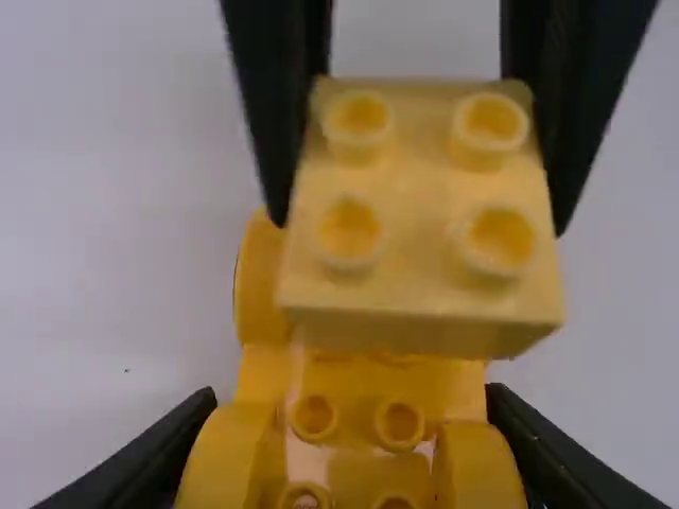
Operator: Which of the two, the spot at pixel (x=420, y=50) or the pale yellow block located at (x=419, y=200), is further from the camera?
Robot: The spot at pixel (x=420, y=50)
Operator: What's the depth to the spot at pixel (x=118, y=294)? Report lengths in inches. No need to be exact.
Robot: About 5 inches
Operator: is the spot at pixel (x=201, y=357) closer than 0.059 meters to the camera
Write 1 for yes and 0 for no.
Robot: 0
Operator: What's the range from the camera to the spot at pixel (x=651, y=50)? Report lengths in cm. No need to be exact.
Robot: About 17 centimeters
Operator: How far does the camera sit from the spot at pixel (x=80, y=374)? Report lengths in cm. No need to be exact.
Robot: About 11 centimeters
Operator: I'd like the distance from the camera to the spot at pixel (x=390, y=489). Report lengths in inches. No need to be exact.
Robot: About 3 inches
